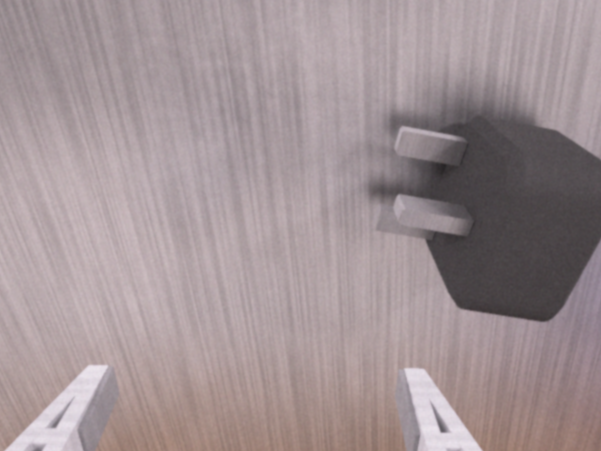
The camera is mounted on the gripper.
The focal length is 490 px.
depth check: the spot at pixel (472, 351) vs the charger at (506, 214), which is farther

The spot at pixel (472, 351).

Taking 0.2 m as the threshold, is the spot at pixel (153, 25) beyond it from the camera? Return a boolean.

False

How far from the camera would you say the spot at pixel (302, 395) is?

~0.181 m.

Distance from the spot at pixel (302, 395) to the spot at pixel (557, 165)?

~0.121 m.

